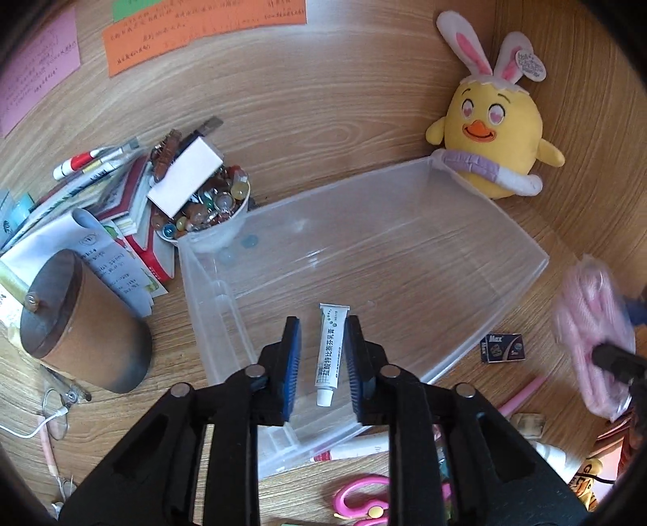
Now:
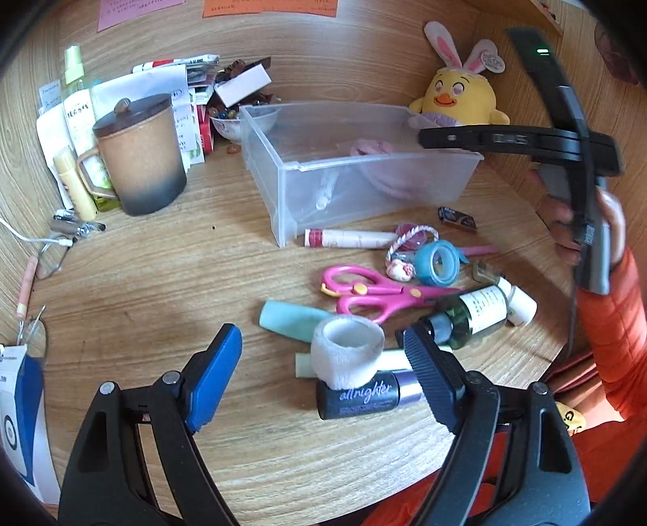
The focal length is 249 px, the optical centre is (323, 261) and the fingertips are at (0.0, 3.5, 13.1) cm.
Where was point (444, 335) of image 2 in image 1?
out of view
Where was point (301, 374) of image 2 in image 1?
out of view
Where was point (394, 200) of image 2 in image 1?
[422, 372]
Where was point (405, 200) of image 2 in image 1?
[436, 361]
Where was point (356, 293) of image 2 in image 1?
[371, 518]
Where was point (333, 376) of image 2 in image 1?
out of view
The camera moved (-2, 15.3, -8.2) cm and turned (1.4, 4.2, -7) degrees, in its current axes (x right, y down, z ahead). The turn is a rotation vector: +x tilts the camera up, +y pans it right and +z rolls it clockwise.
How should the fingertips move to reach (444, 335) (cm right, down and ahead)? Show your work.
Match in image 1: out of view, so can't triangulate
Depth by eye ≈ 14.6 cm
Right of the camera ≈ 8.0 cm
Down from the camera ≈ 4.9 cm
From the fingertips = (right, down, depth) − fingertips = (8.0, 4.9, 14.6) − (0.0, 3.5, 13.1) = (8.0, 1.4, 1.5) cm
Between the fingers? no
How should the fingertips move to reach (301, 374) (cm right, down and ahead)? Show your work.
Match in image 1: out of view, so can't triangulate
Depth by eye ≈ 13.7 cm
Right of the camera ≈ -1.3 cm
Down from the camera ≈ 6.7 cm
From the fingertips = (right, down, depth) − fingertips = (-1.3, 6.7, 13.7) − (0.0, 3.5, 13.1) = (-1.3, 3.2, 0.6) cm
Between the fingers? no
